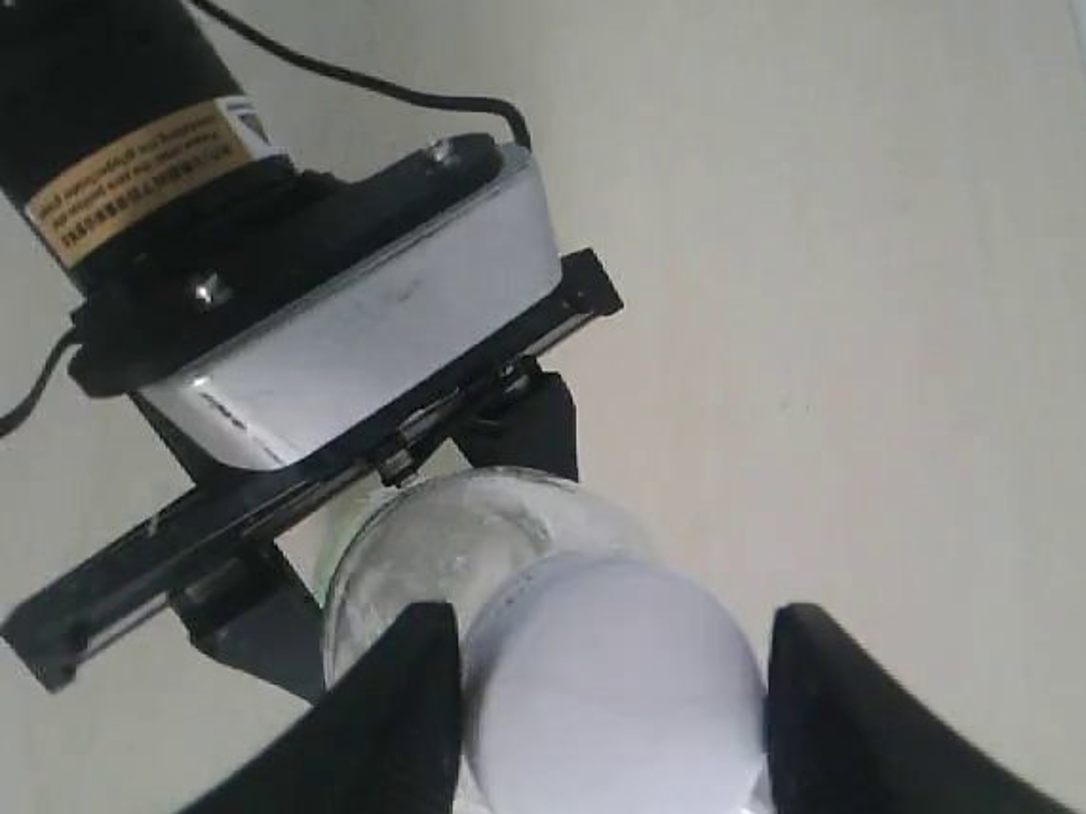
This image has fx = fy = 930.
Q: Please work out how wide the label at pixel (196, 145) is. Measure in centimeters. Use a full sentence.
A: The width across the label at pixel (196, 145) works out to 1.5 cm.
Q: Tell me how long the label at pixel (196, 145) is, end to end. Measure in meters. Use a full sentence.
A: Based on the photo, the length of the label at pixel (196, 145) is estimated at 0.051 m.
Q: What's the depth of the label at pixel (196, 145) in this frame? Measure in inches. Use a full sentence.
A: In camera coordinates, the label at pixel (196, 145) has a depth of 7.7 in.
